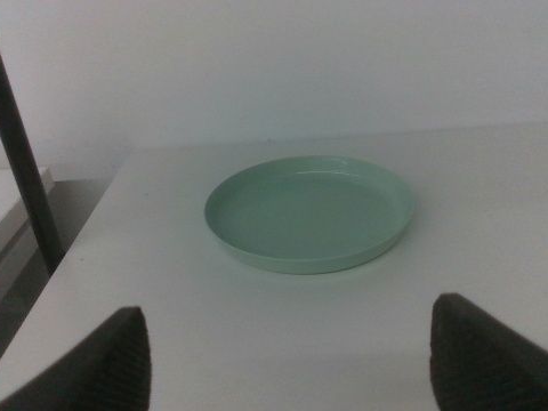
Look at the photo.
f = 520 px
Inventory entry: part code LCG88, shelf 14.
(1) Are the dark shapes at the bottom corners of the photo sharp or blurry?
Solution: Blurry
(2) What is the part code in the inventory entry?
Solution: LCG88
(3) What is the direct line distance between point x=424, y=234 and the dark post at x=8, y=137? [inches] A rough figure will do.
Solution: Approximately 14 in.
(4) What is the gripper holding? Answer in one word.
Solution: Nothing
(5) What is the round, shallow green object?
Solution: A tray or plate
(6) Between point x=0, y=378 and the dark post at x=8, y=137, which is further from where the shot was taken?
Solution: The dark post at x=8, y=137.
